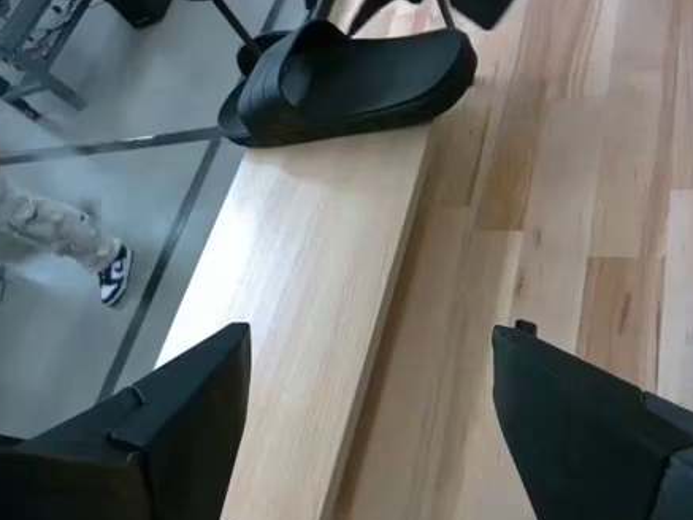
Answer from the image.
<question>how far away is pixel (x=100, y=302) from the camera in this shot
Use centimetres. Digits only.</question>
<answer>220</answer>
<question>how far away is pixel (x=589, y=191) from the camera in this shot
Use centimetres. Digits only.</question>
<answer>37</answer>
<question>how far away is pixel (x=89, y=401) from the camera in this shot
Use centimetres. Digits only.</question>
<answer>195</answer>
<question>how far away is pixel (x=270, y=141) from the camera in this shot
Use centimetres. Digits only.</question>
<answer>49</answer>
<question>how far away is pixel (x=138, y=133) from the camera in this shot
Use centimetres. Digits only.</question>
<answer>272</answer>
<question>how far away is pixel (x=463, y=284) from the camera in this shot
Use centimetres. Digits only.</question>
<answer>39</answer>
